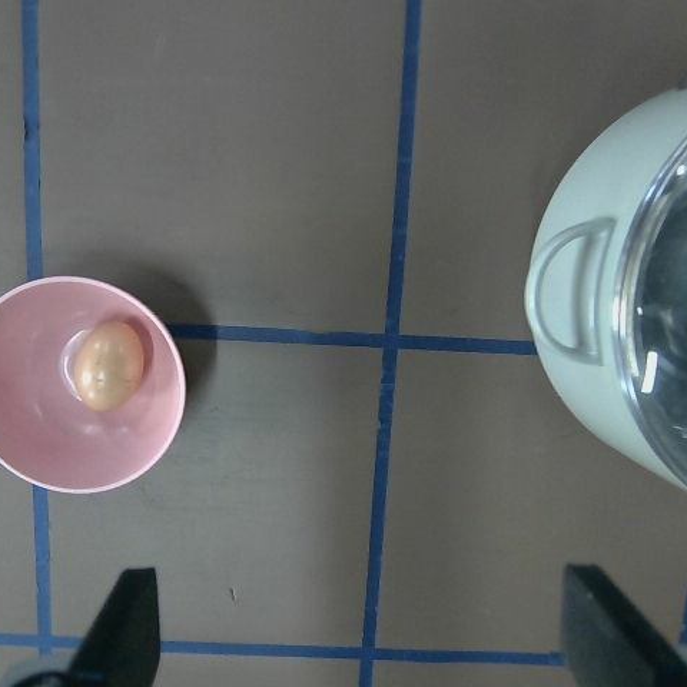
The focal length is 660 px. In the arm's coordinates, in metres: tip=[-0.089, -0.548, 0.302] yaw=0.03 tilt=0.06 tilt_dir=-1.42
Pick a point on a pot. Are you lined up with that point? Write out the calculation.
Pot: pixel (641, 282)
Where the gripper would land: (319, 356)
Offset right in the image ≈ 0.151 m
Offset up in the image ≈ 0.059 m
Image right, in the arm's axes = (cos(yaw), sin(yaw)) = (cos(0.03), sin(0.03)) = (1.000, 0.030)
Image up, in the arm's axes = (-sin(yaw), cos(yaw)) = (-0.030, 1.000)
Move = offset right × image right + offset up × image up = 0.151 × (1.000, 0.030) + 0.059 × (-0.030, 1.000) = (0.149, 0.064) m
Goal = tip + move = (-0.089, -0.548) + (0.149, 0.064) = (0.060, -0.484) m
Distance to move = √(0.149² + 0.064²) = 0.162 m
Lined up (within 0.02 m)? 0.162 ≥ 0.02, so no
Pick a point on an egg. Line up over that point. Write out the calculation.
Egg: pixel (110, 354)
Where the gripper would land: (319, 356)
Offset right in the image ≈ -0.134 m
Offset up in the image ≈ 0.009 m
Image right, in the arm's axes = (cos(yaw), sin(yaw)) = (cos(0.03), sin(0.03)) = (1.000, 0.030)
Image up, in the arm's axes = (-sin(yaw), cos(yaw)) = (-0.030, 1.000)
Move = offset right × image right + offset up × image up = -0.134 × (1.000, 0.030) + 0.009 × (-0.030, 1.000) = (-0.134, 0.005) m
Goal = tip + move = (-0.089, -0.548) + (-0.134, 0.005) = (-0.223, -0.543) m
Distance to move = √((-0.134)² + 0.005²) = 0.134 m
Lined up to begin with (within 0.02 m)? 0.134 ≥ 0.02, so no
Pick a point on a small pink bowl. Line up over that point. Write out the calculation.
Small pink bowl: pixel (60, 444)
Where the gripper would land: (319, 356)
Offset right in the image ≈ -0.171 m
Offset up in the image ≈ -0.052 m
Image right, in the arm's axes = (cos(yaw), sin(yaw)) = (cos(0.03), sin(0.03)) = (1.000, 0.030)
Image up, in the arm's axes = (-sin(yaw), cos(yaw)) = (-0.030, 1.000)
Move = offset right × image right + offset up × image up = -0.171 × (1.000, 0.030) + (-0.052) × (-0.030, 1.000) = (-0.169, -0.057) m
Goal = tip + move = (-0.089, -0.548) + (-0.169, -0.057) = (-0.258, -0.605) m
Distance to move = √((-0.169)² + (-0.057)²) = 0.178 m
Lined up to begin with (within 0.02 m)? 0.178 ≥ 0.02, so no
